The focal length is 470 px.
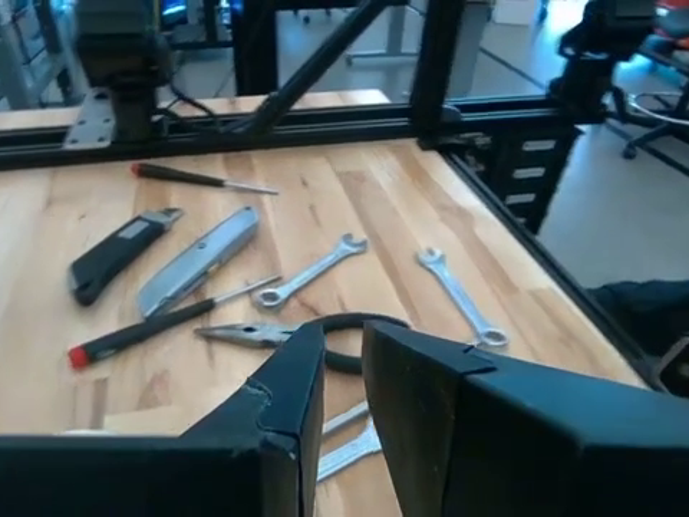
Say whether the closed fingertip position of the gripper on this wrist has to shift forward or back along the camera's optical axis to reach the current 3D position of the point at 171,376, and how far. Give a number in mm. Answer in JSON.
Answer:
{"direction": "forward", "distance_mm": 200}

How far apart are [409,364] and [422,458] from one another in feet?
0.051

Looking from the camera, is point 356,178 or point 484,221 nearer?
point 484,221

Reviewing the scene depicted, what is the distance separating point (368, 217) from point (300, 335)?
0.386 meters

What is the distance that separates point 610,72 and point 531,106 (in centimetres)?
10.1

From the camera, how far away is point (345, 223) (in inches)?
18.28

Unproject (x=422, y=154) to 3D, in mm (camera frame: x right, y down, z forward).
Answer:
(97, -131, 594)

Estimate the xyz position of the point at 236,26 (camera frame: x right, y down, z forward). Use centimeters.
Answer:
(-25.1, -53.6, 105.7)

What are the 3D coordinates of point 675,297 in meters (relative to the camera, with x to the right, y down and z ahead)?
(0.329, 0.040, 0.486)

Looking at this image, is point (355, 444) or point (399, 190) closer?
point (355, 444)

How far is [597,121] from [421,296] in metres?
0.486

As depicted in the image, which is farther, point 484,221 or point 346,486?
point 484,221

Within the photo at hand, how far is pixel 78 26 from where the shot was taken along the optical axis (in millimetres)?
448

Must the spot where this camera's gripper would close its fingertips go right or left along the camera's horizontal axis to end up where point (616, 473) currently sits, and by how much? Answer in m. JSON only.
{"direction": "right", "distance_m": 0.019}

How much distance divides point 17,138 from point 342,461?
549 mm

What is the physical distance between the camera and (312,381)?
7.4 cm

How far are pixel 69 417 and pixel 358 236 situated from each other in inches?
11.06

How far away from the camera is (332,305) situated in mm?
374

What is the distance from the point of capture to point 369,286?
1.299 ft

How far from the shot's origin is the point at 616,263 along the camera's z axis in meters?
1.667

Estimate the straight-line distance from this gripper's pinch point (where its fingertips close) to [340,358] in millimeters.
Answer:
221

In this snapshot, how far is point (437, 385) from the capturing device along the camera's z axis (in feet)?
0.233

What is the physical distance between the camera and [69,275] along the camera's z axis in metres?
0.348

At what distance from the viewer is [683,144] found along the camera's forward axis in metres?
2.483

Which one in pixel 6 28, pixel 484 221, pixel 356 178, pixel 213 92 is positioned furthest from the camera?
pixel 213 92

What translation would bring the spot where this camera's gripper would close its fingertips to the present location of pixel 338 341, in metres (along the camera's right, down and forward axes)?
(-0.007, 0.041, 0.236)

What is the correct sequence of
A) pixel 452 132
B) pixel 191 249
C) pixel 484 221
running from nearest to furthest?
pixel 191 249 < pixel 484 221 < pixel 452 132
